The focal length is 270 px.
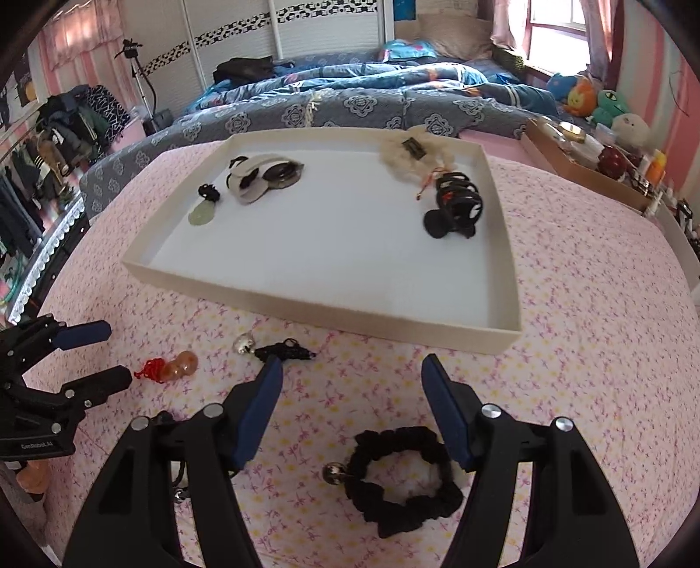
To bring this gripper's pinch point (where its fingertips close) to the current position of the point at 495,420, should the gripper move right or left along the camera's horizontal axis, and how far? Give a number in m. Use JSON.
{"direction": "right", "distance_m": 0.041}

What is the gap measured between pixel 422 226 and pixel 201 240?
20.9cm

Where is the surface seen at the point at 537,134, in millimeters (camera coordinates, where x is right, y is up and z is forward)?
(422, 344, 426)

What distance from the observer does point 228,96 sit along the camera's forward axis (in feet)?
4.07

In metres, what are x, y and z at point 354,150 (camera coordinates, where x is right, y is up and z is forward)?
(0.005, 0.167, 0.302)

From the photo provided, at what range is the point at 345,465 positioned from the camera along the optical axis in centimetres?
12.6

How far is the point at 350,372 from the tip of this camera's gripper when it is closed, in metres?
0.03

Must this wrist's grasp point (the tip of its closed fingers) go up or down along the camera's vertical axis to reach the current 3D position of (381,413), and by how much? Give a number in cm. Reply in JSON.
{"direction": "down", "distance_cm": 3.6}

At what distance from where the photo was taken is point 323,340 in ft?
0.56

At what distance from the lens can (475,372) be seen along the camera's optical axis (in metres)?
0.15

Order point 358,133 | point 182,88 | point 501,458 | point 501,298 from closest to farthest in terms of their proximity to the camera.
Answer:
point 501,458 → point 501,298 → point 358,133 → point 182,88

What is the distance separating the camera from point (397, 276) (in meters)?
0.20

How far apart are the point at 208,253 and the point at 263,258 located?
0.06 metres

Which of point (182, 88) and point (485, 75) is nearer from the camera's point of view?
point (485, 75)

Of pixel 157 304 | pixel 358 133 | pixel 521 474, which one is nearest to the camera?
pixel 521 474

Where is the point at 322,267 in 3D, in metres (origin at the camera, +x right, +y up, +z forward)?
(-0.021, 0.015, 0.204)

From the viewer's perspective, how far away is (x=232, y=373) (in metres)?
0.16

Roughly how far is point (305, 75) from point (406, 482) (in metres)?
1.62

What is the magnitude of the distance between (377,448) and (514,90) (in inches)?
40.31

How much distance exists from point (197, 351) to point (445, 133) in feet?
2.15

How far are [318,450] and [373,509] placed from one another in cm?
4.7

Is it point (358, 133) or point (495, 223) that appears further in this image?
point (358, 133)

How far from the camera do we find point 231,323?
182 millimetres

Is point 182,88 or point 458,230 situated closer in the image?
point 458,230

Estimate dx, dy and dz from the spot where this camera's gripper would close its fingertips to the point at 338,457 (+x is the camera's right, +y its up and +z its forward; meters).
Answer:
(-0.008, -0.059, 0.000)

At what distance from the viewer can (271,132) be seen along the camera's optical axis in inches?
11.88

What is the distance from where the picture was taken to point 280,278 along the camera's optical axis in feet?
0.66
